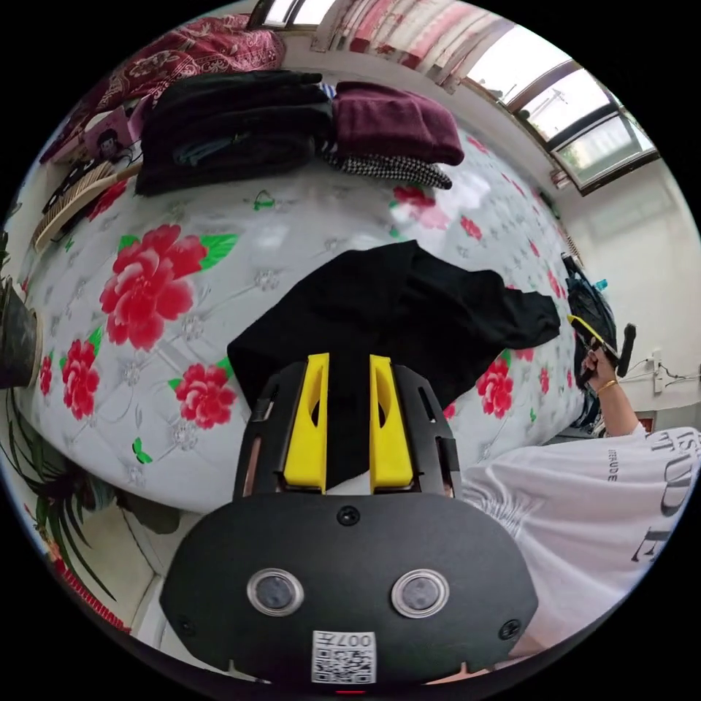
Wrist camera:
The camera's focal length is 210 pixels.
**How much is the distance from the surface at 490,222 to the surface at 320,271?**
66.8 centimeters

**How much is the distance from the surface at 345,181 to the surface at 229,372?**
44.9 centimeters

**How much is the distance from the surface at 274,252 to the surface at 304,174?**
22.9 centimeters

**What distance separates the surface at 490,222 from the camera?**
53.3 centimeters

